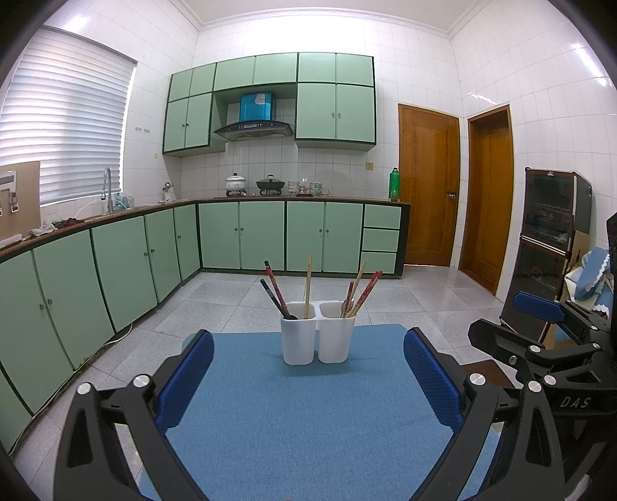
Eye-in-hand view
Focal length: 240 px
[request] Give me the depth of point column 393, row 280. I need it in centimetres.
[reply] 225.7 centimetres
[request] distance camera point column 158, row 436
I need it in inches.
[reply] 1.7 inches
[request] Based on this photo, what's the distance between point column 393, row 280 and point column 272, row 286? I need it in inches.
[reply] 46.9 inches
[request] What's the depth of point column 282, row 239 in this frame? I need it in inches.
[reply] 87.7 inches
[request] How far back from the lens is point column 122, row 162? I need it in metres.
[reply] 1.510 metres
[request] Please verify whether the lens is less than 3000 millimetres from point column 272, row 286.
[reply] Yes
